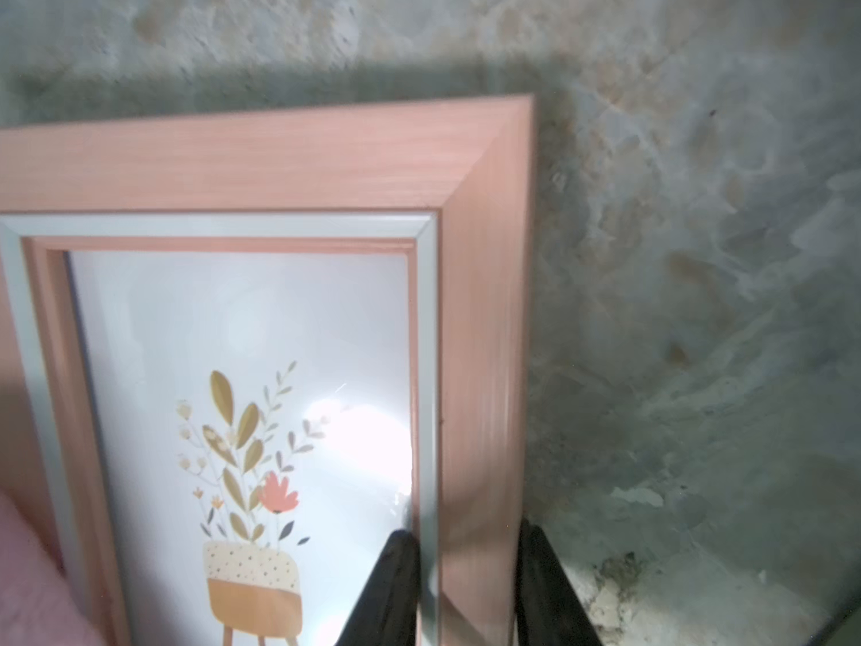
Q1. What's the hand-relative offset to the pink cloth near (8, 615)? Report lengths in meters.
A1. left: 0.112 metres, then down: 0.015 metres, then back: 0.007 metres

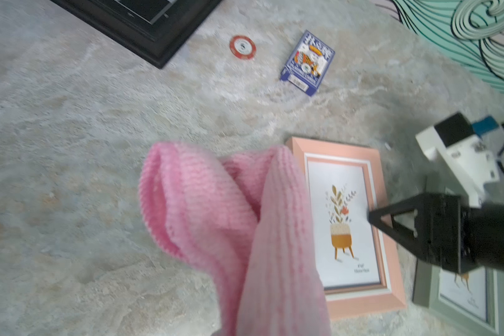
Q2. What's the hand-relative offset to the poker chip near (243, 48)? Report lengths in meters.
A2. left: 0.033 metres, then up: 0.091 metres, then forward: 0.285 metres

